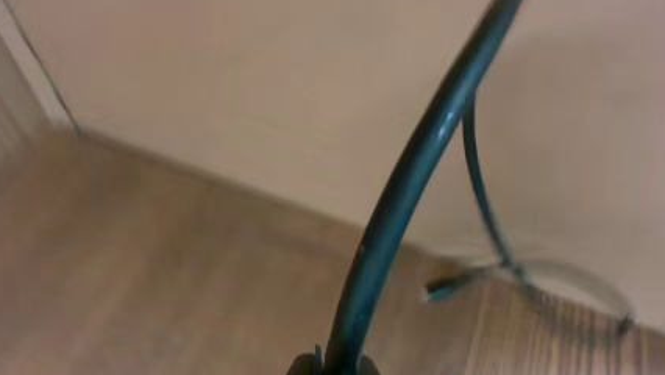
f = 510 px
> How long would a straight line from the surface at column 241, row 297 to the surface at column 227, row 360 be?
about 2.3 inches
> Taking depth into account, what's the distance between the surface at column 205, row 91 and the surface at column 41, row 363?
about 10.8 inches
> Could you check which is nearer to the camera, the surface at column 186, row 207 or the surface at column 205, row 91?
the surface at column 205, row 91
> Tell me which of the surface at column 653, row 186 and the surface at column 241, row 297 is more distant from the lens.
the surface at column 241, row 297
